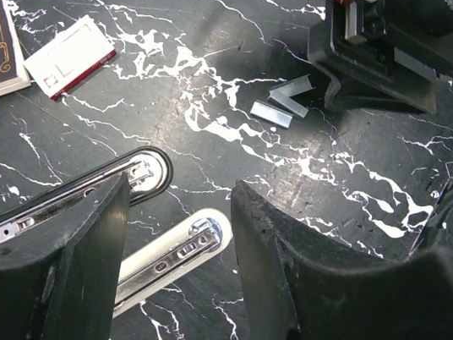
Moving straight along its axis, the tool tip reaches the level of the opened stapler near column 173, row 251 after 0.037 metres.
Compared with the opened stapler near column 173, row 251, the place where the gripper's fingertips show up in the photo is higher.
